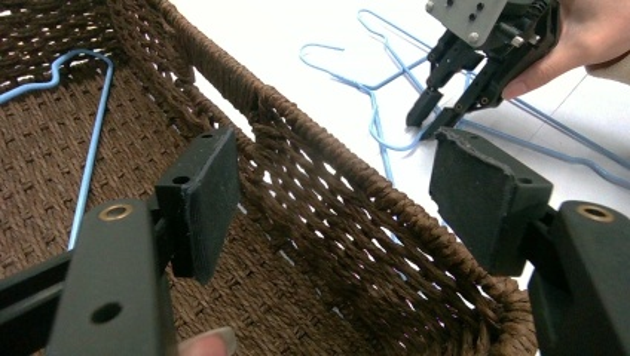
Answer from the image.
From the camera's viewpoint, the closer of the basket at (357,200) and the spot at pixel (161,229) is the spot at pixel (161,229).
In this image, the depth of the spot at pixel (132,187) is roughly ten inches.
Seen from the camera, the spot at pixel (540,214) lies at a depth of three inches.
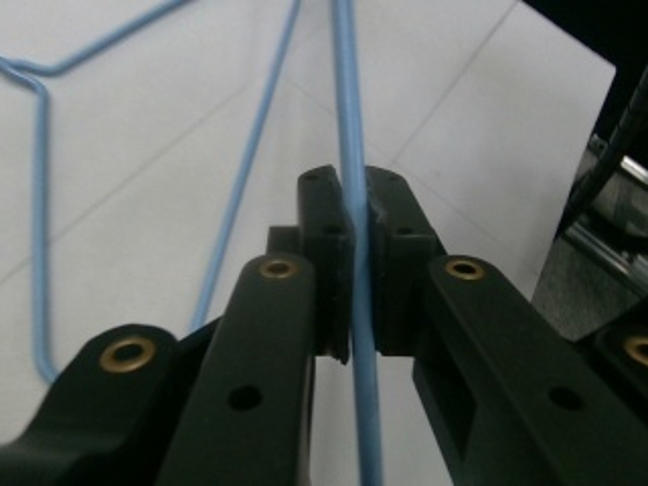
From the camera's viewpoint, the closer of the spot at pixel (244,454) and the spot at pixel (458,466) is the spot at pixel (244,454).
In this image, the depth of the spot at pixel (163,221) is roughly eight inches.
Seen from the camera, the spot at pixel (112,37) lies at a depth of nine inches.
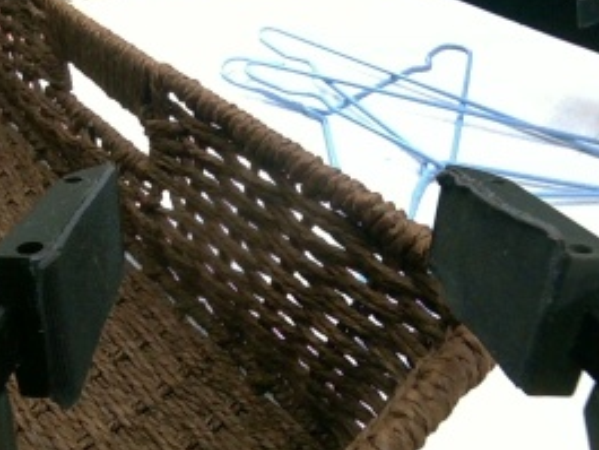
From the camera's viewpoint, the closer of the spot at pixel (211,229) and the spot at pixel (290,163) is the spot at pixel (290,163).
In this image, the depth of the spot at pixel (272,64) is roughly seventeen inches.
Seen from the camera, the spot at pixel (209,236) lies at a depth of eight inches.
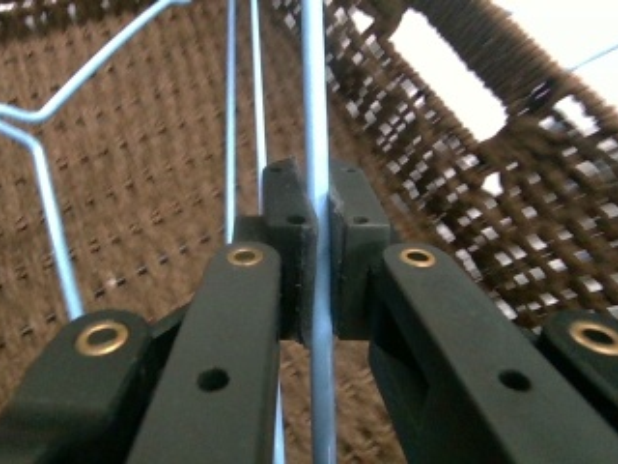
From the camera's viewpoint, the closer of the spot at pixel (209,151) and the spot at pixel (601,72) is the spot at pixel (209,151).
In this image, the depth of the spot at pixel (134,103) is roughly nine inches.
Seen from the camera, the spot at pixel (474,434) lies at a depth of two inches.
